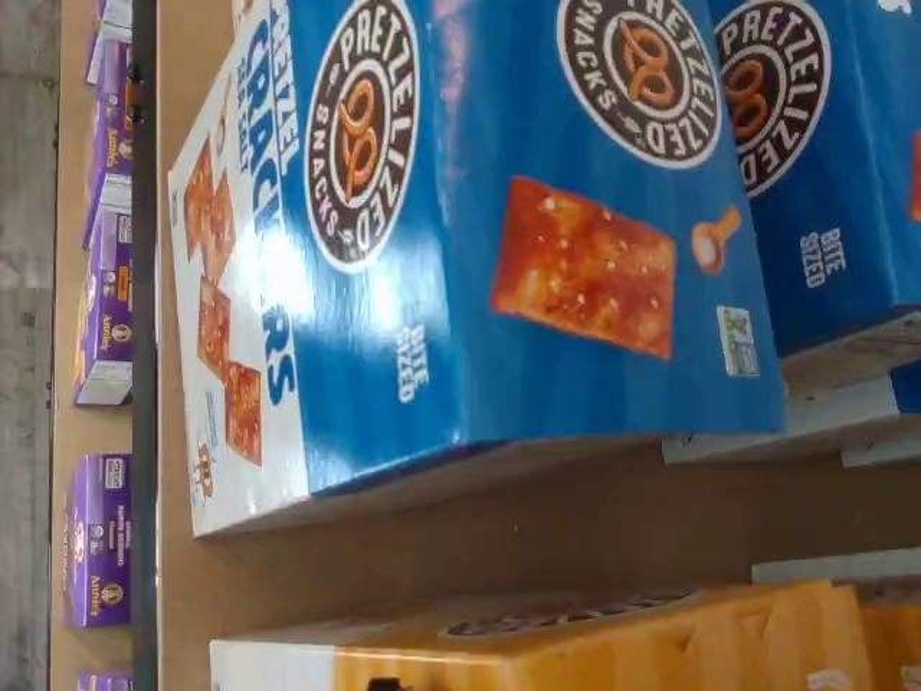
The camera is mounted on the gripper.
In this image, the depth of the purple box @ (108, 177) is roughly 806 millimeters.
